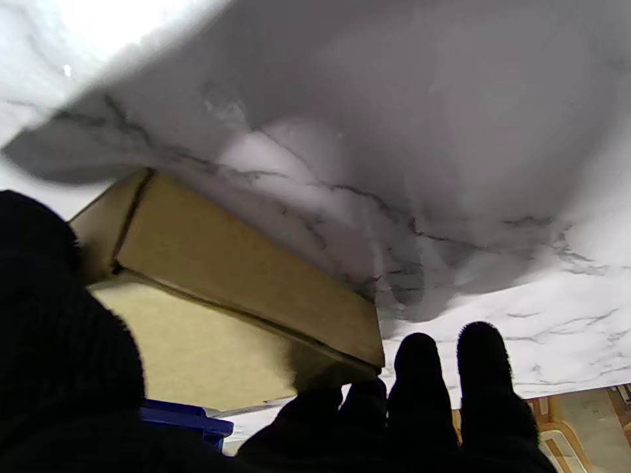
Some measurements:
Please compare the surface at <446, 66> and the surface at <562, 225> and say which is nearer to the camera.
the surface at <446, 66>
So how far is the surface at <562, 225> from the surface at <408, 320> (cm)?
roughly 8.5 cm
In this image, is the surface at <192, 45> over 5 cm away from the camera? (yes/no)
yes
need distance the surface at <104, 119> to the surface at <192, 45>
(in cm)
roughly 2.9 cm
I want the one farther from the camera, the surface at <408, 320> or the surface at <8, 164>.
the surface at <408, 320>
